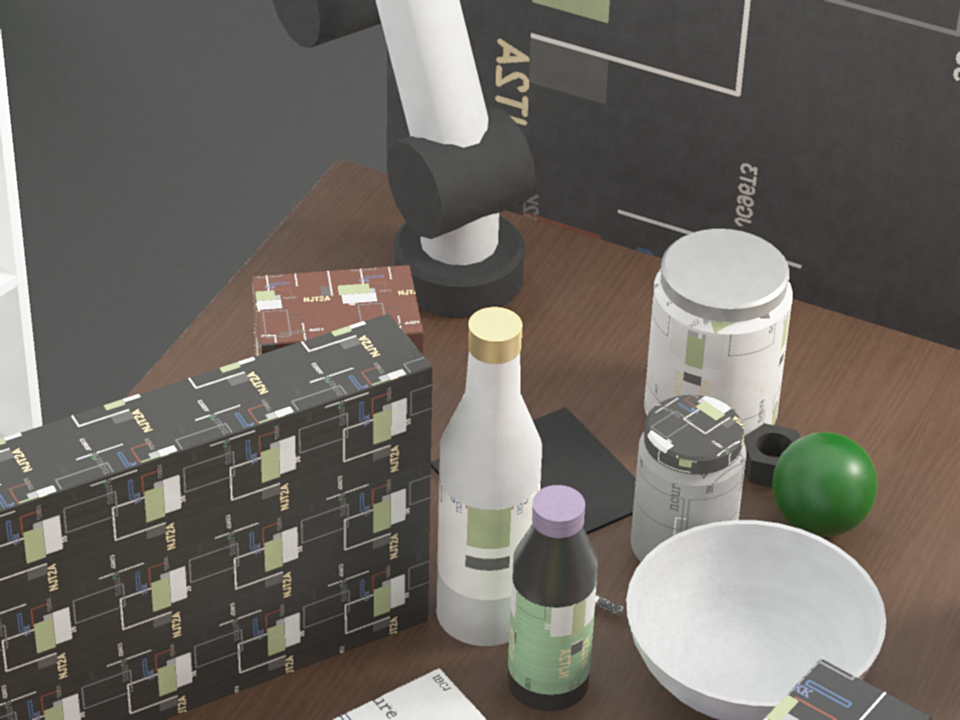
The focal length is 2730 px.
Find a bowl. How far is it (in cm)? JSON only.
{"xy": [750, 614], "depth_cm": 168.7}
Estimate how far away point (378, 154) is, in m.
3.141
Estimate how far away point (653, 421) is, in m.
1.673
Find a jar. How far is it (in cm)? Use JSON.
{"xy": [720, 324], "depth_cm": 173.8}
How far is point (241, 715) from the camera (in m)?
1.622
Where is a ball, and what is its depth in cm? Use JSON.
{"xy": [825, 484], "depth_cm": 170.7}
